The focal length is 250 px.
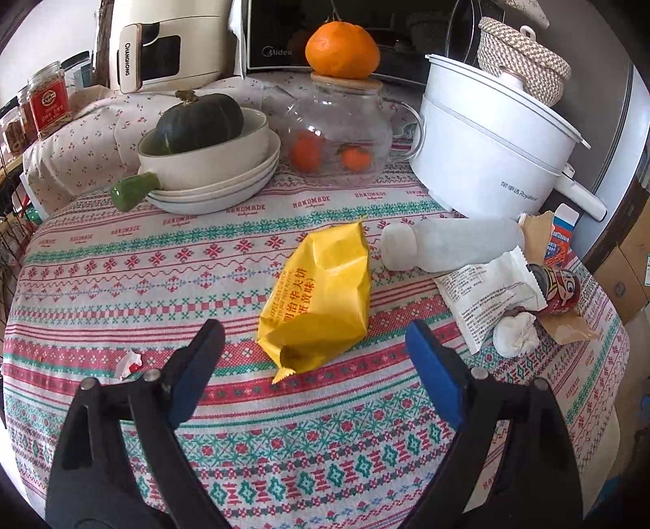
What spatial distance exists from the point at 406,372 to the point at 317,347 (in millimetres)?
78

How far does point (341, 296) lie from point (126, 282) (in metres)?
0.183

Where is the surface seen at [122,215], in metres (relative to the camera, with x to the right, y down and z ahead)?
(-0.224, -0.048, 0.226)

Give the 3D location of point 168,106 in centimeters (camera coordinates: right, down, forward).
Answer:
(-21.5, -22.1, 27.4)

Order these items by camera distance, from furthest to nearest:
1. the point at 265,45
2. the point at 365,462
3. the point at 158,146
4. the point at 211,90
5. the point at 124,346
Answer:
1. the point at 211,90
2. the point at 265,45
3. the point at 158,146
4. the point at 124,346
5. the point at 365,462

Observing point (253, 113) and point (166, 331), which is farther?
point (253, 113)

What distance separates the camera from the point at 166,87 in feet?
0.927

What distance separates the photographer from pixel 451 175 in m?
0.242

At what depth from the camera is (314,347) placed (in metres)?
0.119

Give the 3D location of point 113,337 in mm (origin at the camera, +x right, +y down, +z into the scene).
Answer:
(-155, 63, 138)

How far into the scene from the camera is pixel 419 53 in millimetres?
282

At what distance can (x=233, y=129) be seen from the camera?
8.58 inches

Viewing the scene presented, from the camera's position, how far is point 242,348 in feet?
0.505

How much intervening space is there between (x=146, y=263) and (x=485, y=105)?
0.352 metres

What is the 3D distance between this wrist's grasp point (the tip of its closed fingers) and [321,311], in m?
0.014

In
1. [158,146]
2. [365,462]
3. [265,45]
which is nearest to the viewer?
[365,462]

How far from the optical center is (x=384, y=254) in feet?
0.662

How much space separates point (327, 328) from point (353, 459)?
0.280 ft

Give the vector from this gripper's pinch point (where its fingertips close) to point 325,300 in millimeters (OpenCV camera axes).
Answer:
(7, -9, 14)

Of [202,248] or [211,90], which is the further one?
[211,90]

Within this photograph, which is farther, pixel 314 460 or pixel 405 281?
pixel 405 281

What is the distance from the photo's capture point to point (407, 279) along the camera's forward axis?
20.6cm

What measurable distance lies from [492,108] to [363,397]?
0.886 feet

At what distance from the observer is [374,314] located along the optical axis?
181mm

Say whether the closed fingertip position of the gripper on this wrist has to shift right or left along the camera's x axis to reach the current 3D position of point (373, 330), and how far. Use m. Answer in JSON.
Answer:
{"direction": "right", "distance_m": 0.043}

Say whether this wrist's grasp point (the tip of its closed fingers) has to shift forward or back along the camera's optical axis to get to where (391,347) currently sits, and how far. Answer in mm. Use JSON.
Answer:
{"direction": "forward", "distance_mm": 33}

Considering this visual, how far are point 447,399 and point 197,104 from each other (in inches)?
11.42
